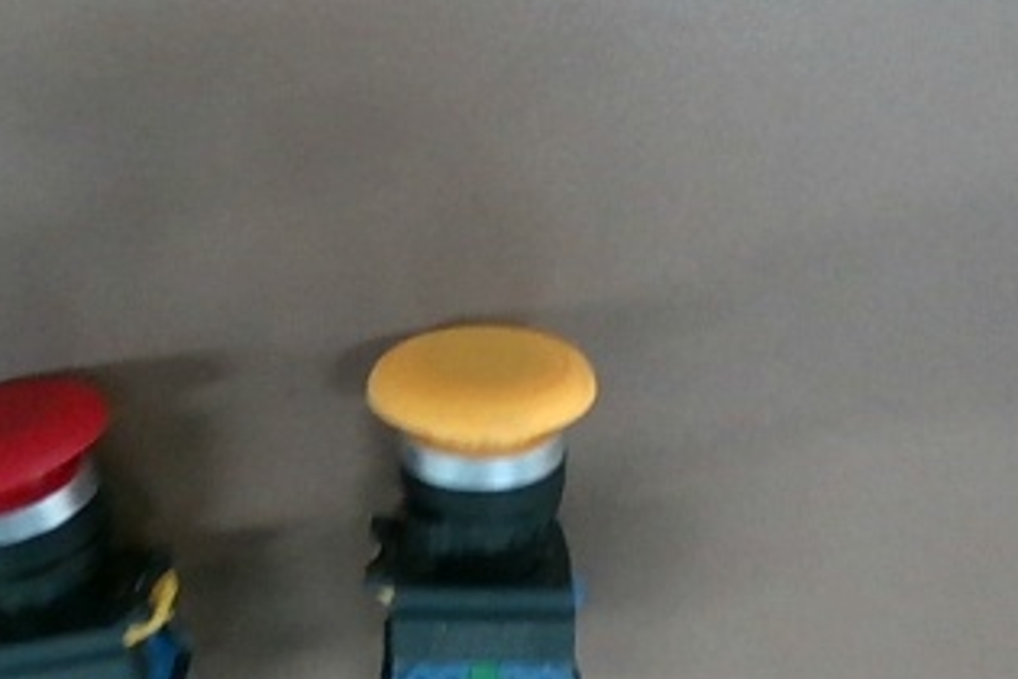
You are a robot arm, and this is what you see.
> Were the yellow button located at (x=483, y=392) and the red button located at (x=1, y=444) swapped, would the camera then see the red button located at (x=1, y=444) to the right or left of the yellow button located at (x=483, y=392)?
right
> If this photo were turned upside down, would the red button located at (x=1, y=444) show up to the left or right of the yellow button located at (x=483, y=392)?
right
